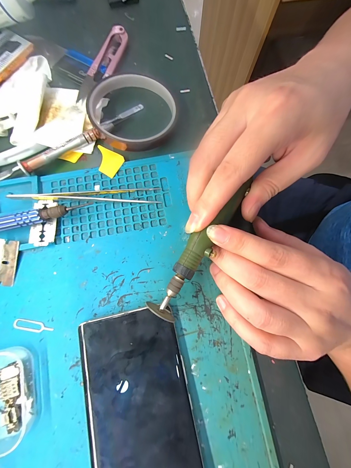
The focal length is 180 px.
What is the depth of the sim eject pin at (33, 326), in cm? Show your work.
Opposite edges: (13, 322), (53, 329)
True size ~ 3.4 cm
Size in pixels = sqrt((53 - 13)**2 + (329 - 322)**2) = 41 px
Depth = focal length * true size / size in pixels = 180 * 3.4 / 41 = 14.9 cm
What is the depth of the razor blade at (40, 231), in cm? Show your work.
Opposite edges: (46, 200), (40, 246)
True size ~ 4.2 cm
Size in pixels = sqrt((46 - 40)**2 + (246 - 200)**2) = 46 px
Depth = focal length * true size / size in pixels = 180 * 4.2 / 46 = 16.4 cm
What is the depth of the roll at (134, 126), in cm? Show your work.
Opposite edges: (86, 112), (178, 112)
True size ~ 9.0 cm
Size in pixels = 178 - 86 = 92 px
Depth = focal length * true size / size in pixels = 180 * 9.0 / 92 = 17.6 cm
